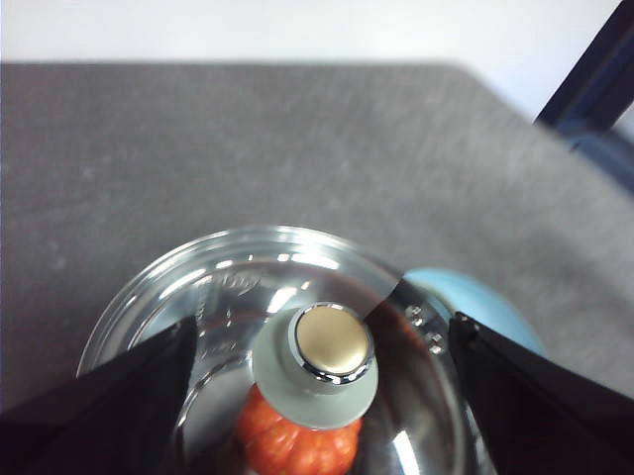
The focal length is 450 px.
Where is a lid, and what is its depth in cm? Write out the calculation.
Pixel: (288, 328)
Edges: (253, 377), (375, 358)
Apparent size = √((375 - 253)² + (377 - 358)²) = 123 px
Actual size ≈ 6.3 cm
Depth = focal length · actual size / apparent size = 450 · 6.3 / 123 = 23.0 cm
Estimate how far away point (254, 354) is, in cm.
23.8
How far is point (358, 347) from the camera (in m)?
0.227
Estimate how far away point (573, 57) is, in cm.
121.9
